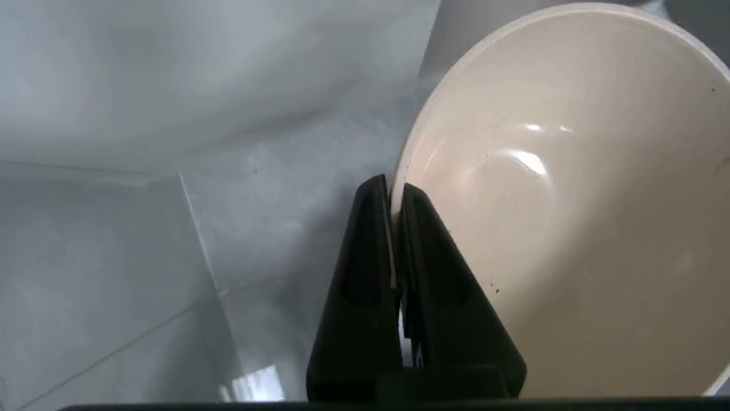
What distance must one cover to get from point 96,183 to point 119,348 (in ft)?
0.71

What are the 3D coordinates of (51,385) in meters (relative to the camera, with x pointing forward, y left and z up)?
(0.368, 0.317, -0.179)

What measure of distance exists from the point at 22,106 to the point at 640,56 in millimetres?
321

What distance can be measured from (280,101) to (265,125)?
0.07 meters

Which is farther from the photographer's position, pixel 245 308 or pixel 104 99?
pixel 245 308

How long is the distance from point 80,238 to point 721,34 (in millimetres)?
873

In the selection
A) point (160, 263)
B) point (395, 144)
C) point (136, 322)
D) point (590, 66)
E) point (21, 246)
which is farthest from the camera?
point (395, 144)

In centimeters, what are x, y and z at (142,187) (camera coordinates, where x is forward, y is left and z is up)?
(59.2, 36.0, 3.3)

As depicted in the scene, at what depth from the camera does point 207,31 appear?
0.21m

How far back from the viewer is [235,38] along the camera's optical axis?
22.9 centimetres

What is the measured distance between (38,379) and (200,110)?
31.1 cm

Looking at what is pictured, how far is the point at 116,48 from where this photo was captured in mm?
198

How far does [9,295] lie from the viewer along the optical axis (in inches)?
13.90

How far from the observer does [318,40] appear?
0.886ft

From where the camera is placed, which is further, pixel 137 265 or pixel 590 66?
pixel 137 265

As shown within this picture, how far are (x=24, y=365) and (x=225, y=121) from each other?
30.3 centimetres

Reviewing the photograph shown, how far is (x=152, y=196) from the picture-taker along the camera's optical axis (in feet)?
2.03

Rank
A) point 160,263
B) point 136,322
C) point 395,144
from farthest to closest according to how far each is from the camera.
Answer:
point 395,144 > point 160,263 > point 136,322

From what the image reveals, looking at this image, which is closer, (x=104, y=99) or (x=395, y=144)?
(x=104, y=99)

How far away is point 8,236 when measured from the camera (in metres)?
0.37

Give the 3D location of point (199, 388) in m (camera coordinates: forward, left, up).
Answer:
(0.601, 0.273, -0.297)

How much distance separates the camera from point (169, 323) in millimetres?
573

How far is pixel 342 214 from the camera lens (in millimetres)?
713
